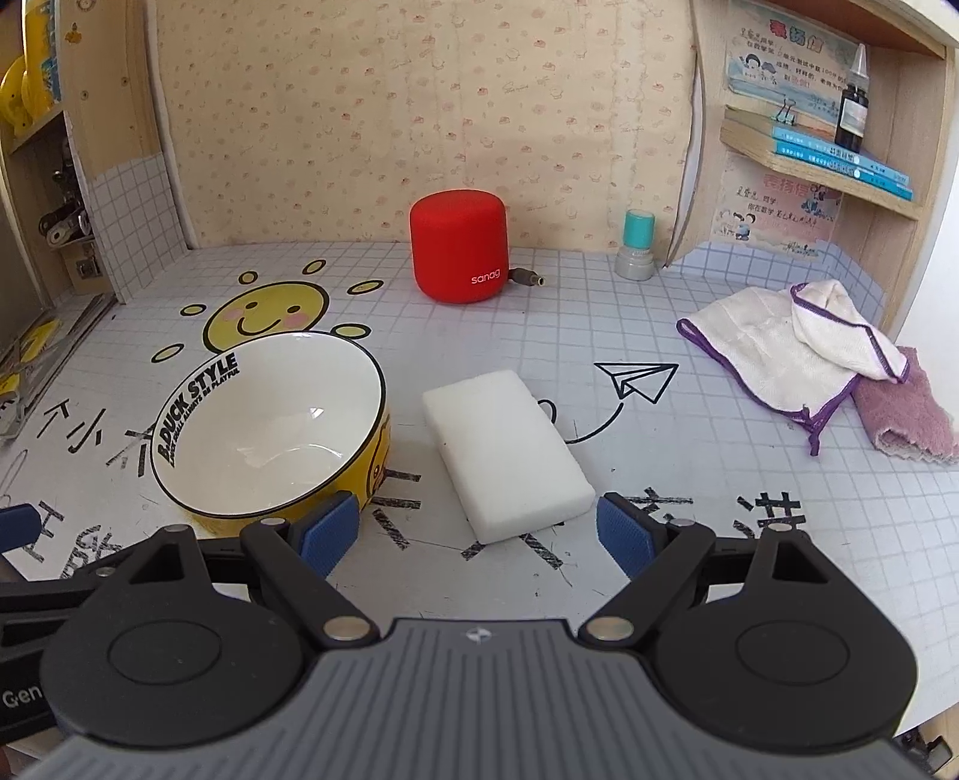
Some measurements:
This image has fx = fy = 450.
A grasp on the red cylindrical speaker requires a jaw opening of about 8 cm.
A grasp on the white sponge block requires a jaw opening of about 6 cm.
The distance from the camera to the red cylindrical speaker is 32 cm.
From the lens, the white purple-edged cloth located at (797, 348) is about 29 cm away.
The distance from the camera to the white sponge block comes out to 21 cm.
